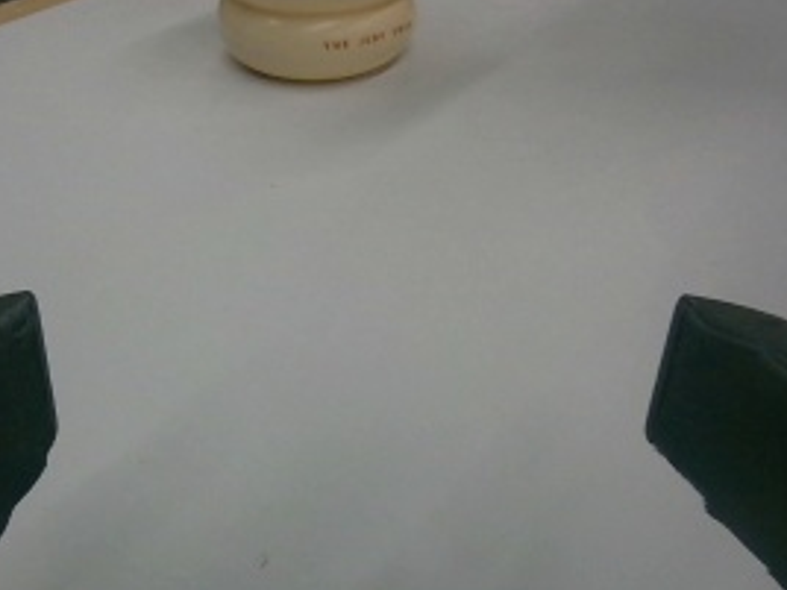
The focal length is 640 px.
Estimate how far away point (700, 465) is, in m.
0.081
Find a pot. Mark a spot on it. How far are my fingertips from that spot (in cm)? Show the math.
Where the fingertips would meet: at (362, 358), depth ≈ 11.2 cm
Pot: at (318, 30), depth ≈ 29.8 cm
Ahead = object depth − fingertip depth = 29.8 − 11.2 = 18.6 cm
Right of the fingertips ≈ -0.4 cm
Down from the fingertips ≈ -15.0 cm
Distance = √(ahead² + right² + down²) = √(18.6² + (-0.4)² + (-15.0)²) = 23.9 cm
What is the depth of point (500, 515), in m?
0.158
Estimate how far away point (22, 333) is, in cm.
8.0
